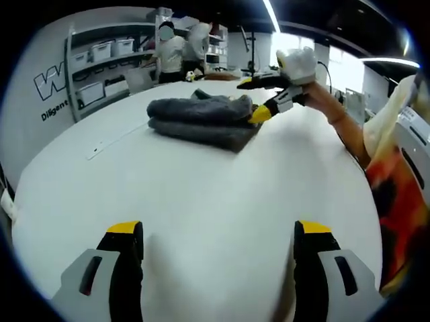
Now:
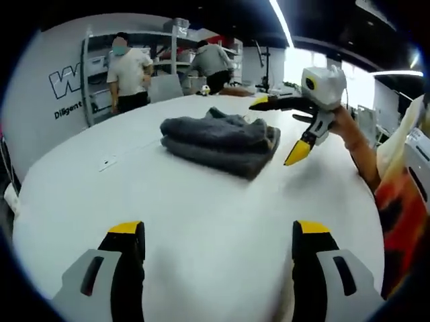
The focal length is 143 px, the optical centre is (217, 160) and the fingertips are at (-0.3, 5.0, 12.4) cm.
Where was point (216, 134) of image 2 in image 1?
[200, 111]
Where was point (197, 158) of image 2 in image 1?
[183, 135]
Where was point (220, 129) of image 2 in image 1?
[204, 106]
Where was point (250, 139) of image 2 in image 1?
[235, 114]
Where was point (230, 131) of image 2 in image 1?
[214, 107]
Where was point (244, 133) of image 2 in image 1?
[228, 108]
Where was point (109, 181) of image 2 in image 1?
[99, 167]
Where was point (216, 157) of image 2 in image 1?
[201, 133]
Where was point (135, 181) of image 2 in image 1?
[125, 163]
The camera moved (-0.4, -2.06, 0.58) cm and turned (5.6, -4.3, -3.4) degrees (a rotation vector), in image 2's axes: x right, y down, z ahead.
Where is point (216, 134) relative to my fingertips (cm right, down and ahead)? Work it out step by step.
Match in image 1: (200, 111)
Lens distortion: small
Corrected for the turn = (200, 111) rotated by (-5.6, 4.3, 3.4) degrees = (214, 126)
Shift in y = 126 - 134 = -8 px, too small to triangulate
Depth ≈ 26.3 cm
Right of the camera = (x - centre x) · depth / focal length = (216 - 217) · 26.3 / 143 = -0.2 cm
Down from the camera = (y - centre y) · depth / focal length = (134 - 160) · 26.3 / 143 = -4.8 cm
From the fingertips = (right, down, depth) - fingertips = (-0.2, -4.8, 26.3) - (-0.3, 5.0, 12.4) = (0.1, -9.8, 13.9) cm
Is that point where the fingertips would close? no
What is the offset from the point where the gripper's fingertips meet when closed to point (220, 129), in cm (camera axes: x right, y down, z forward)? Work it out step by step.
Match in image 1: (204, 106)
Lens distortion: small
Corrected for the turn = (204, 106) rotated by (-5.6, 4.3, 3.4) degrees = (218, 121)
Shift in y = 121 - 129 = -8 px, too small to triangulate
Depth ≈ 27.1 cm
Right of the camera ≈ 0.4 cm
Down from the camera ≈ -6.0 cm
From the fingertips = (right, down, depth) - fingertips = (0.4, -6.0, 27.1) - (-0.3, 5.0, 12.4) = (0.7, -11.0, 14.7) cm
Is that point where the fingertips would close? no
